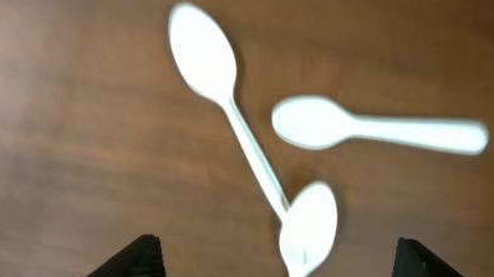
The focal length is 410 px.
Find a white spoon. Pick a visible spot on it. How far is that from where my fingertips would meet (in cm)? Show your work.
Where the fingertips would meet: at (276, 255), depth ~ 9.5 cm
White spoon: at (312, 122), depth ~ 28.5 cm
Forward = object depth - fingertip depth = 28.5 - 9.5 = 19.0 cm
Right of the fingertips ~ 2.5 cm
Down from the fingertips ~ -2.5 cm
Distance = sqrt(forward**2 + right**2 + down**2) = sqrt(19.0**2 + 2.5**2 + (-2.5)**2) = 19.3 cm
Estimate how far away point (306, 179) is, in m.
0.28
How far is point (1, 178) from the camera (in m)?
0.26
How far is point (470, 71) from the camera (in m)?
0.30
